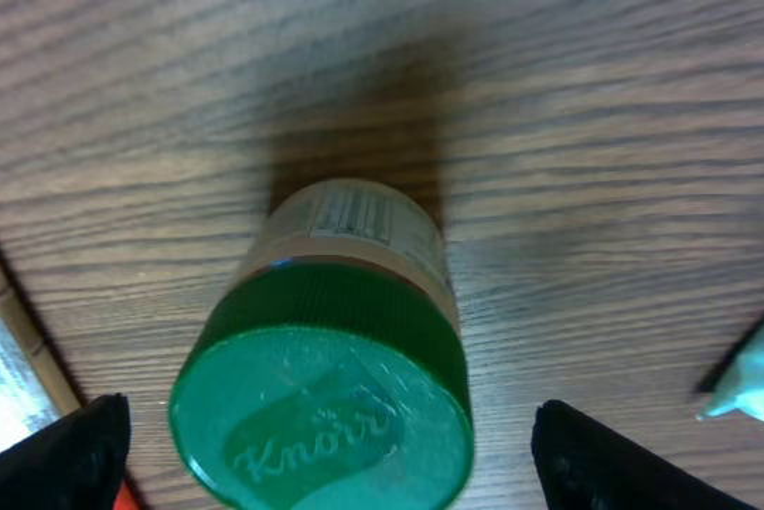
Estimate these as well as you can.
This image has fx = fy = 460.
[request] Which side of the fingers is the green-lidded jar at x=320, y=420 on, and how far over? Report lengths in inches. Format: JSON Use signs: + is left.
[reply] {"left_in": 0.1}
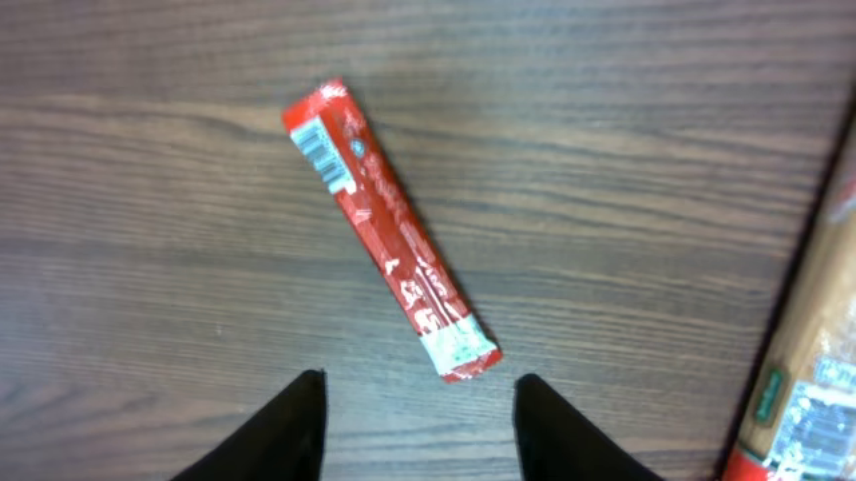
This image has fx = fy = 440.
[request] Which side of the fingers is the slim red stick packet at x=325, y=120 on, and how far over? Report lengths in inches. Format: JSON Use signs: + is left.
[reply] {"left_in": 1.7}
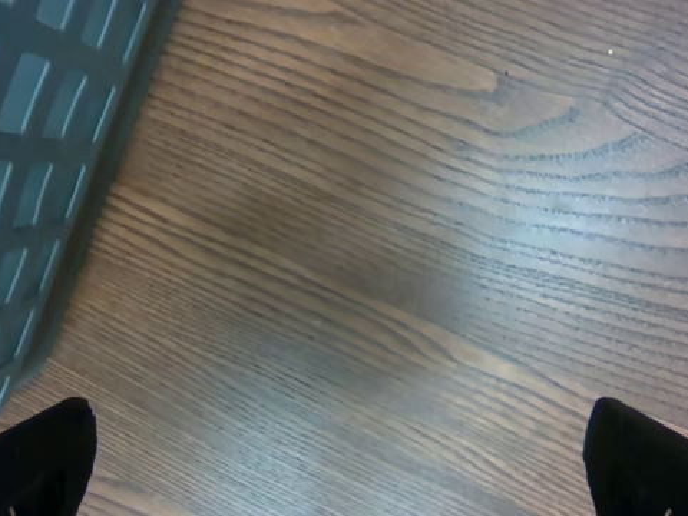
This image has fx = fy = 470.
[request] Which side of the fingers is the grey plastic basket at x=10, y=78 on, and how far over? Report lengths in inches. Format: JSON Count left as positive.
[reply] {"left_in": 3.9}
